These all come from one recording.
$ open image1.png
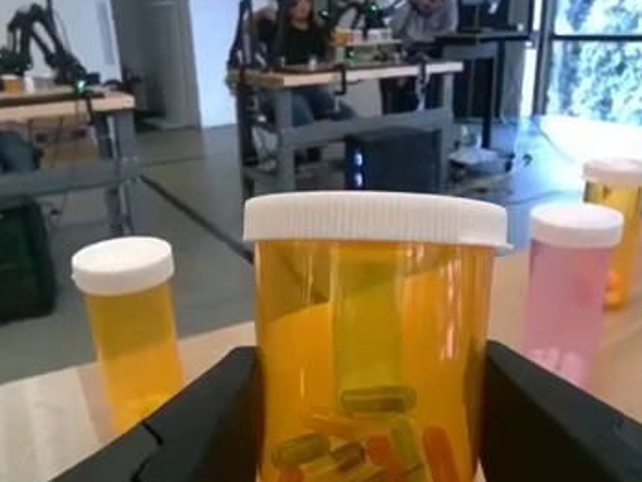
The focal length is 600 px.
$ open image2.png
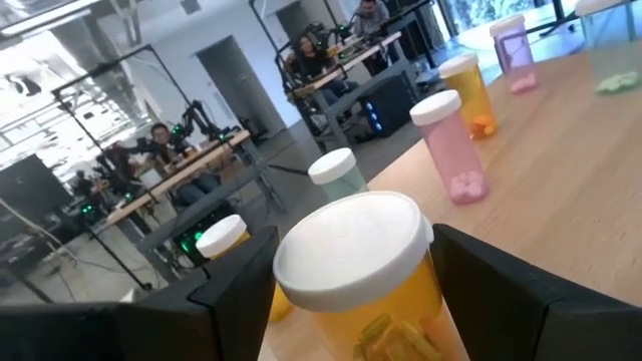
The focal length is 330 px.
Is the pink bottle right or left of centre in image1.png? right
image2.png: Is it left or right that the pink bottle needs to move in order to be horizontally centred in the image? left
